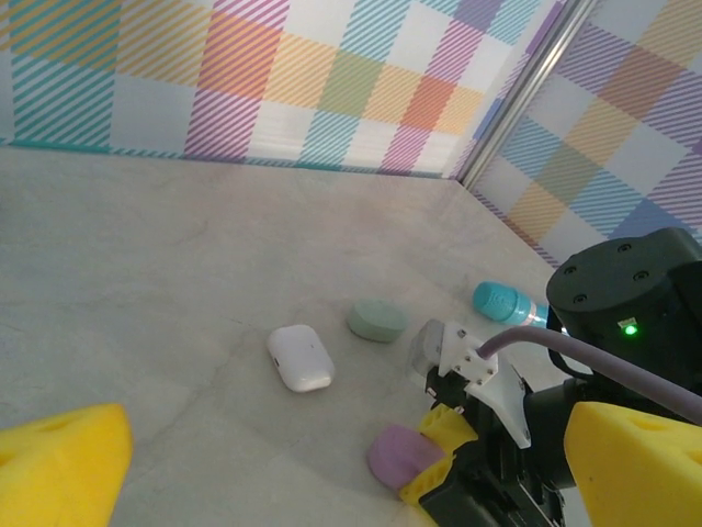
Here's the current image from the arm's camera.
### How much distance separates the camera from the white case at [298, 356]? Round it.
Depth: 0.34 meters.

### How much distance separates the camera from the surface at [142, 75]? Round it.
Depth: 0.47 meters.

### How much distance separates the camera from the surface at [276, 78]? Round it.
Depth: 0.56 meters.

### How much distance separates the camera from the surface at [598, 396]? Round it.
Depth: 0.24 meters.

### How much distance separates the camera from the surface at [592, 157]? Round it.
Depth: 0.75 meters.

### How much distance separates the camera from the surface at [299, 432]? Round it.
Depth: 0.32 meters.

